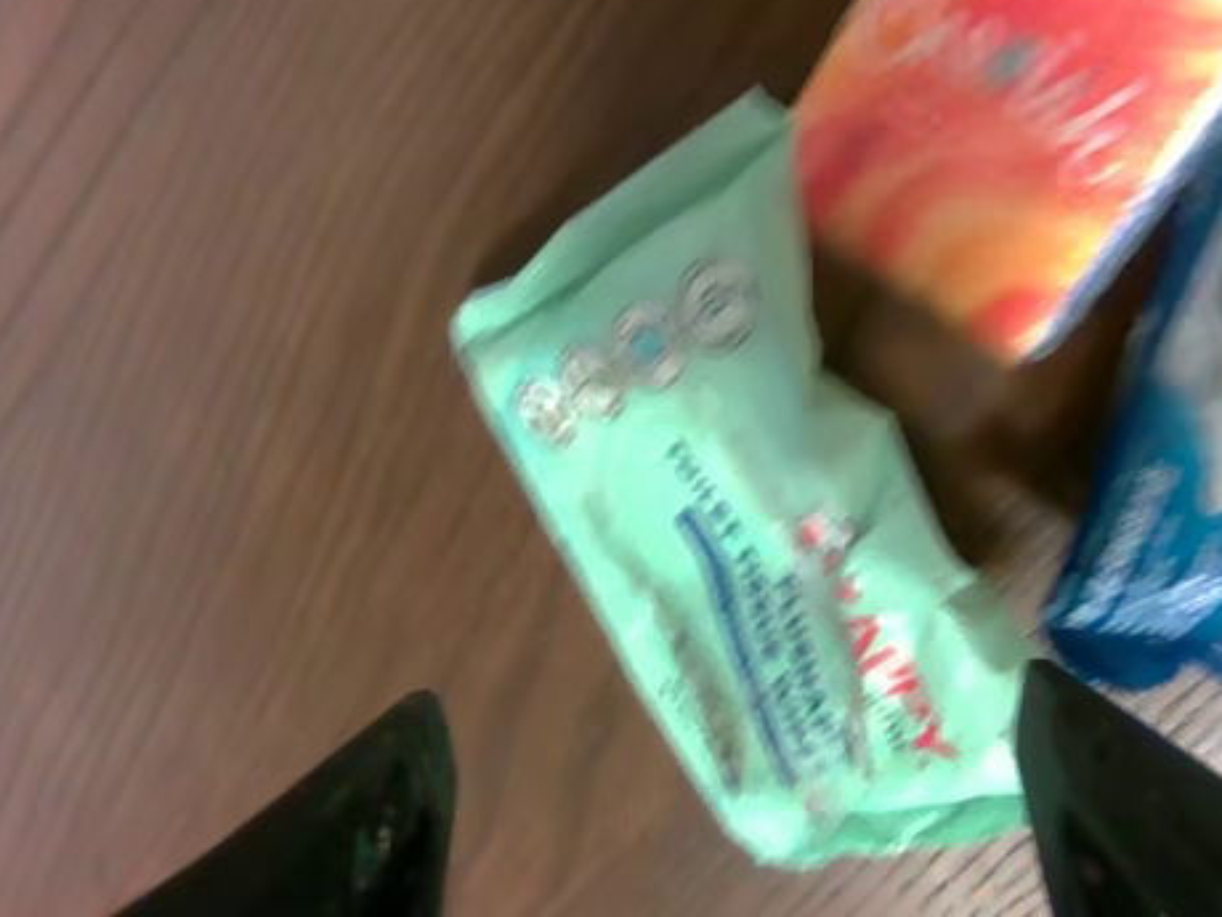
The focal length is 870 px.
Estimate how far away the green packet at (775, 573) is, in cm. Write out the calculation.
Actual size ≈ 12.6 cm
Opposite edges: (604, 197), (902, 850)
Size in the image = √((902 − 604)² + (850 − 197)²) = 718 px
Depth = focal length × actual size / size in the image = 870 × 12.6 / 718 = 15.3 cm
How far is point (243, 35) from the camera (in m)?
0.184
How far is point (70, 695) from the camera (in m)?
0.239
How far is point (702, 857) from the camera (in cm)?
18.5
